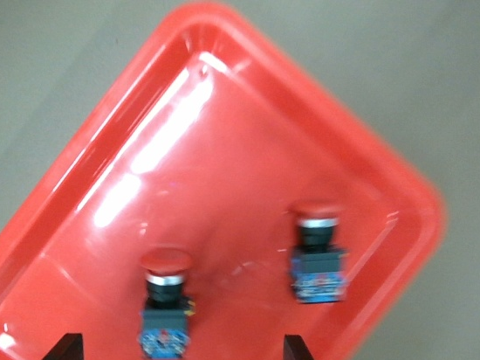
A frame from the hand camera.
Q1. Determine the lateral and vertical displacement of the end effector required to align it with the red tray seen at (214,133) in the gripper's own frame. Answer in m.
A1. It's 0.016 meters to the right and 0.115 meters up in the gripper's frame.

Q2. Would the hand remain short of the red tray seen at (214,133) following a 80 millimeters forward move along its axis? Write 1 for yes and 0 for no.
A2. 1

